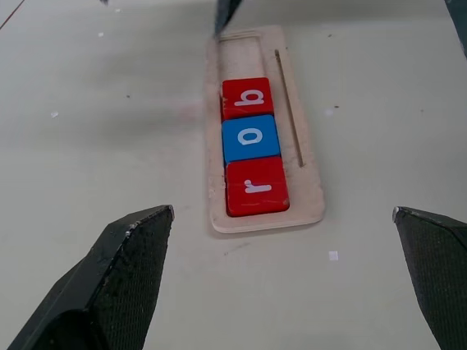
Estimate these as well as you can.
Operator: how wide the blue block near (249,137) is?
(A) 1.0 cm
(B) 1.7 cm
(C) 3.1 cm
(D) 0.6 cm
Robot: (C)
Operator: Estimate how far from the lens the red block near (246,97) is.
(A) 5.7 cm
(B) 10.7 cm
(C) 19.8 cm
Robot: (C)
Operator: Any idea how wide the red block near (246,97) is?
(A) 4.3 cm
(B) 2.9 cm
Robot: (B)
